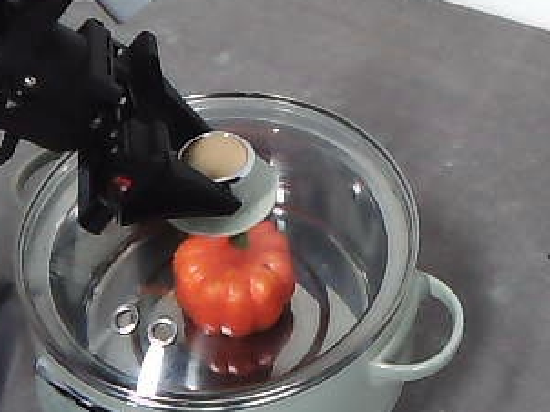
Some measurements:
Farther one, the pumpkin located at 234,279 or pixel 494,135?
pixel 494,135
How far does the camera sit from pixel 501,243? No need to be exact.
approximately 66 centimeters
Distance from camera: which is greater, pixel 481,376 or pixel 312,64?
pixel 312,64
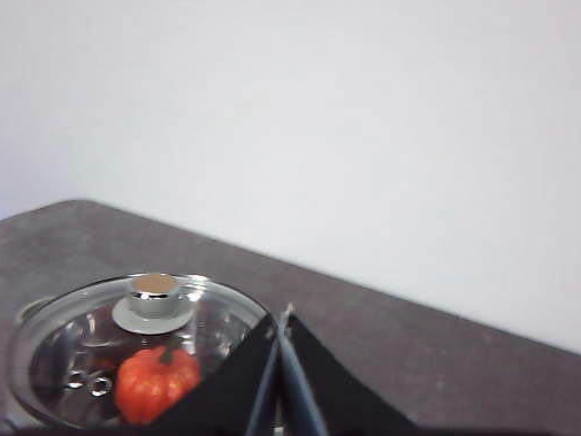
Farther one, the pumpkin located at 158,381 or pixel 478,330?
pixel 478,330
How far does the camera sit from pixel 502,48? No need to be exact.
approximately 71 centimeters
Distance from camera: which is greater, pixel 406,257 or pixel 8,299?
pixel 406,257
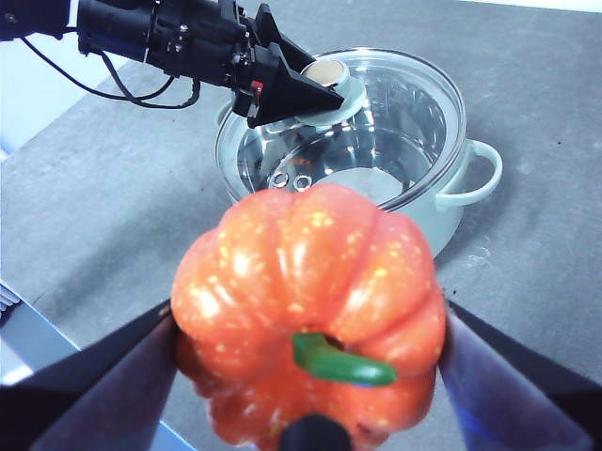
Farther one, the orange-red pumpkin located at 310,272 or the pot located at 451,211?
the pot
How far does the camera sit from pixel 414,284? No need to be exact.
approximately 10 centimeters
Distance from camera: which is greater, pixel 18,265 or the lid located at 395,123?
pixel 18,265
